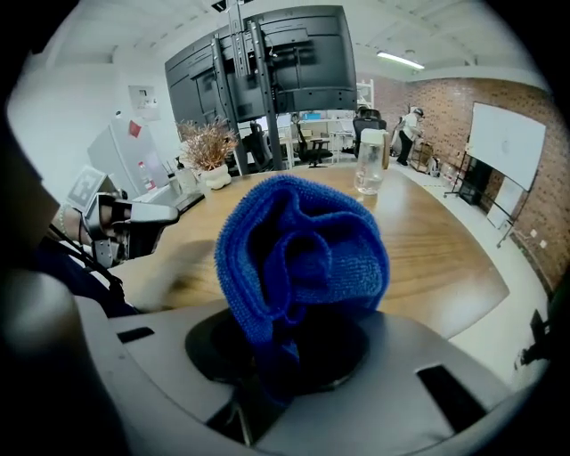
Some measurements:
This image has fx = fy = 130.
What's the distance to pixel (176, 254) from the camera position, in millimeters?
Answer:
About 252 mm
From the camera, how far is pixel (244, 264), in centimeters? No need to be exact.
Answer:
About 6 cm
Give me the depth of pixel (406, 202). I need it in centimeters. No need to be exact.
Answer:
About 28 cm
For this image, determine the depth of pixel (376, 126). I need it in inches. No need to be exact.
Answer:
About 58 in
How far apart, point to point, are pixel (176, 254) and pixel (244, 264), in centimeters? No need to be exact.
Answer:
About 29 cm
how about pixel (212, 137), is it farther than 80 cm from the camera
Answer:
No
